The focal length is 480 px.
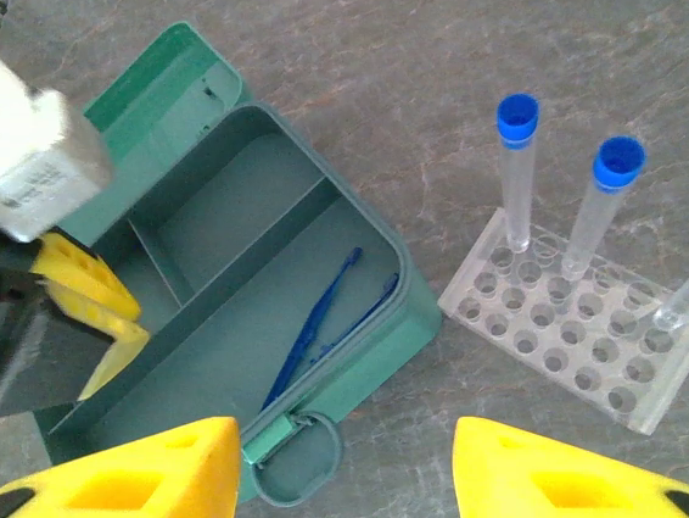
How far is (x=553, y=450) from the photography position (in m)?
0.075

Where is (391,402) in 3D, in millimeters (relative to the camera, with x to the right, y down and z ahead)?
(32, 99, 328)

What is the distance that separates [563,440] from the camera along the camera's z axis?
28.8 cm

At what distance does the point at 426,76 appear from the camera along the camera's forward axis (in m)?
0.392

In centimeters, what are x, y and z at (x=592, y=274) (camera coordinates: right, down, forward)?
(15.9, 1.0, 30.3)

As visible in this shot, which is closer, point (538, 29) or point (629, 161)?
point (629, 161)

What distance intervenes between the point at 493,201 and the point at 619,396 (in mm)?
150

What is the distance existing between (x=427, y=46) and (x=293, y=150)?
0.612 feet

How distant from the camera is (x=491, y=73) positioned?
37.3cm

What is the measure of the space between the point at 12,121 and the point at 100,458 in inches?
5.15

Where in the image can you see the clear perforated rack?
[586,332]

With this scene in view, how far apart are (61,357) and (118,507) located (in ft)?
0.474

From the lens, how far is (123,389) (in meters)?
0.272

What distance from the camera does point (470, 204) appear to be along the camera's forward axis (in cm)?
34.9

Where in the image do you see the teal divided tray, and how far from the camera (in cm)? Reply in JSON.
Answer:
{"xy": [255, 179], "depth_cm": 29.5}

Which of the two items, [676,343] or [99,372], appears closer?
[99,372]

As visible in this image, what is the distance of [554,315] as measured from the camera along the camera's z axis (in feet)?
0.980

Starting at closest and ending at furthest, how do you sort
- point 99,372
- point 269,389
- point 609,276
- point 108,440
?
point 99,372 → point 269,389 → point 108,440 → point 609,276

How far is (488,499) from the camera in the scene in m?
0.073
